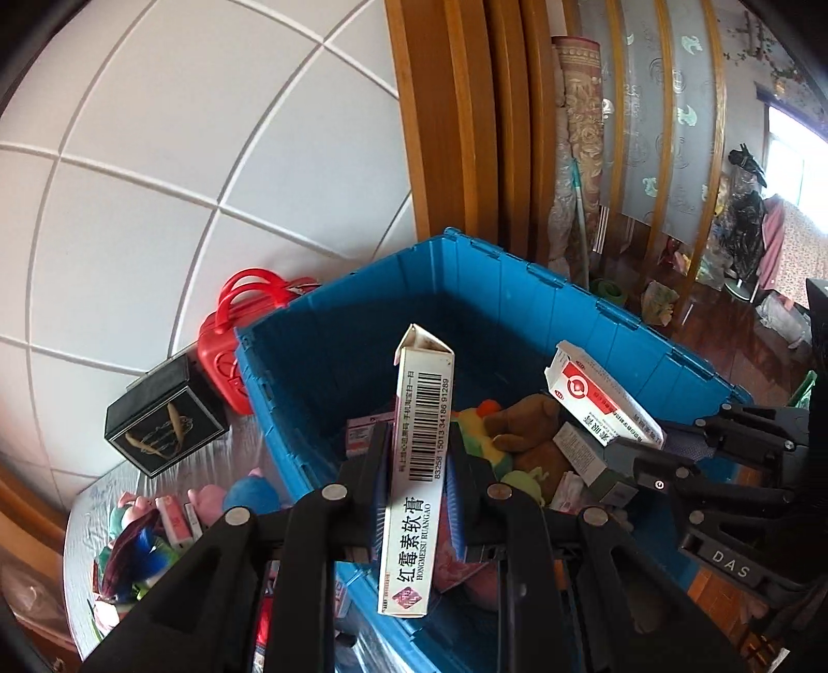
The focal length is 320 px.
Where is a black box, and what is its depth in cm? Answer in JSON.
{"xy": [171, 412], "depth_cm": 51.2}
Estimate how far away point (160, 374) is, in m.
0.542
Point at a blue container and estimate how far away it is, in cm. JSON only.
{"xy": [317, 363], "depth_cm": 48.1}
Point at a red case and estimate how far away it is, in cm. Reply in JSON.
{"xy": [217, 337], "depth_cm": 52.8}
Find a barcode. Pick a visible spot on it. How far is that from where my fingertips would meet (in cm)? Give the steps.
Where the fingertips would meet: at (413, 427), depth ≈ 13.1 cm
Barcode: at (427, 400), depth ≈ 11.0 cm
Ahead = object depth − fingertip depth = 11.0 − 13.1 = -2.1 cm
Right of the fingertips ≈ 0.5 cm
Down from the fingertips ≈ -1.5 cm
Straight-line distance = √(ahead² + right² + down²) = √((-2.1)² + 0.5² + (-1.5)²) = 2.6 cm
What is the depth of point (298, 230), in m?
0.615
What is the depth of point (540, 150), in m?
0.598
